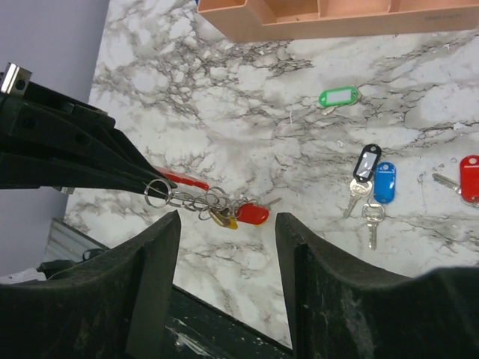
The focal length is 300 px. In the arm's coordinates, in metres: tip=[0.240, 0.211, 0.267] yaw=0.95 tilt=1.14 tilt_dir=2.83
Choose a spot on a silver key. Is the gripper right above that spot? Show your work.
Silver key: at (373, 212)
Spot straight below the gripper: (344, 223)
Offset right in the image ~ 0.034 m
Offset up in the image ~ 0.012 m
Image right, in the arm's axes = (cos(yaw), sin(yaw)) = (cos(0.95), sin(0.95)) = (0.582, 0.813)
Image up, in the arm's axes = (-sin(yaw), cos(yaw)) = (-0.813, 0.582)
Move = offset right * image right + offset up * image up = 0.034 * (0.582, 0.813) + 0.012 * (-0.813, 0.582) = (0.010, 0.035) m
Goal = tip + move = (0.240, 0.211) + (0.010, 0.035) = (0.250, 0.246) m
Length of the move = sqrt(0.010**2 + 0.035**2) = 0.036 m
Lined up (within 0.02 m)? 0.036 >= 0.02, so no
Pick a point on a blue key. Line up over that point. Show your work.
Blue key: at (385, 177)
Spot straight below the gripper: (344, 223)
Offset right in the image ~ 0.050 m
Offset up in the image ~ 0.052 m
Image right, in the arm's axes = (cos(yaw), sin(yaw)) = (cos(0.95), sin(0.95)) = (0.582, 0.813)
Image up, in the arm's axes = (-sin(yaw), cos(yaw)) = (-0.813, 0.582)
Move = offset right * image right + offset up * image up = 0.050 * (0.582, 0.813) + 0.052 * (-0.813, 0.582) = (-0.013, 0.071) m
Goal = tip + move = (0.240, 0.211) + (-0.013, 0.071) = (0.227, 0.282) m
Length of the move = sqrt((-0.013)**2 + 0.071**2) = 0.072 m
Lined up already (within 0.02 m)? 0.072 >= 0.02, so no
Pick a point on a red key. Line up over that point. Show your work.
Red key: at (466, 171)
Spot straight below the gripper: (344, 223)
Offset right in the image ~ 0.127 m
Offset up in the image ~ 0.050 m
Image right, in the arm's axes = (cos(yaw), sin(yaw)) = (cos(0.95), sin(0.95)) = (0.582, 0.813)
Image up, in the arm's axes = (-sin(yaw), cos(yaw)) = (-0.813, 0.582)
Move = offset right * image right + offset up * image up = 0.127 * (0.582, 0.813) + 0.050 * (-0.813, 0.582) = (0.033, 0.132) m
Goal = tip + move = (0.240, 0.211) + (0.033, 0.132) = (0.273, 0.343) m
Length of the move = sqrt(0.033**2 + 0.132**2) = 0.136 m
Lined up already (within 0.02 m)? 0.136 >= 0.02, so no
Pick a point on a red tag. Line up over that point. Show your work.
Red tag: at (180, 176)
Spot straight below the gripper: (344, 223)
Offset right in the image ~ -0.135 m
Offset up in the image ~ 0.051 m
Image right, in the arm's axes = (cos(yaw), sin(yaw)) = (cos(0.95), sin(0.95)) = (0.582, 0.813)
Image up, in the arm's axes = (-sin(yaw), cos(yaw)) = (-0.813, 0.582)
Move = offset right * image right + offset up * image up = -0.135 * (0.582, 0.813) + 0.051 * (-0.813, 0.582) = (-0.120, -0.080) m
Goal = tip + move = (0.240, 0.211) + (-0.120, -0.080) = (0.120, 0.131) m
Length of the move = sqrt((-0.120)**2 + (-0.080)**2) = 0.144 m
Lined up already (within 0.02 m)? 0.144 >= 0.02, so no
